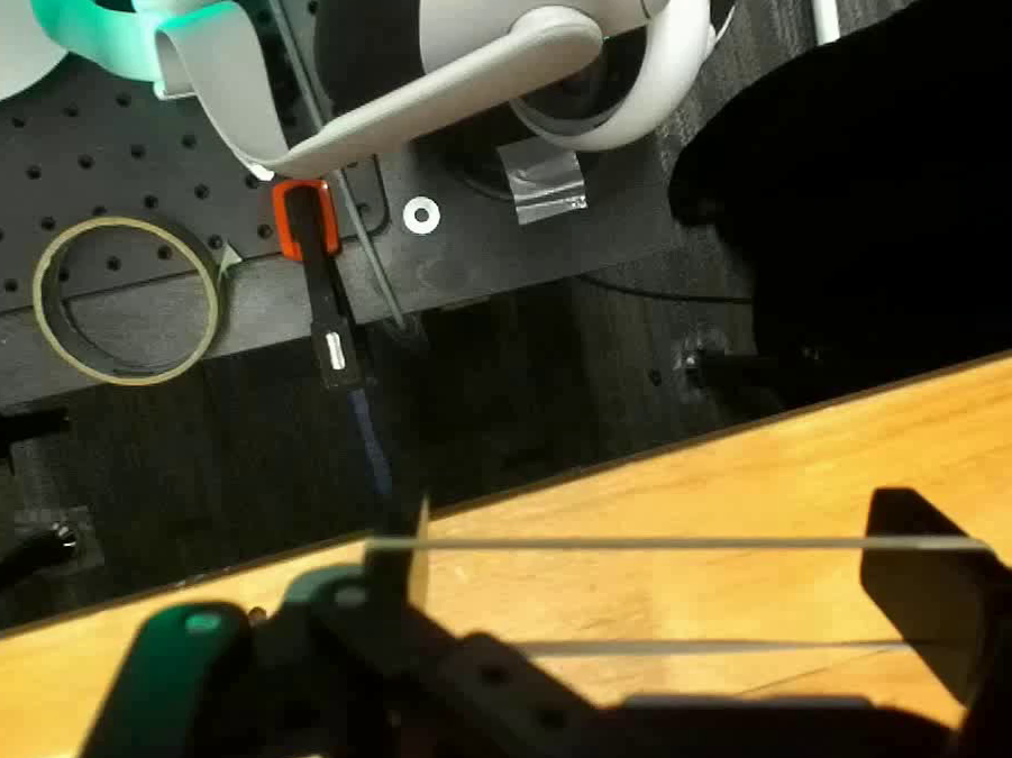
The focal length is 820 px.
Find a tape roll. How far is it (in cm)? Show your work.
Location: (109, 368)
Edge pixels: (126, 218), (126, 385)
Size in pixels = 385 − 218 = 167 px
Real size ≈ 8.0 cm
Distance = focal length × real size / size in pixels = 820 × 8.0 / 167 = 39.3 cm
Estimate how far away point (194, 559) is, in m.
1.246
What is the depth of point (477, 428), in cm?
125.9
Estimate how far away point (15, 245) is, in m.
0.391
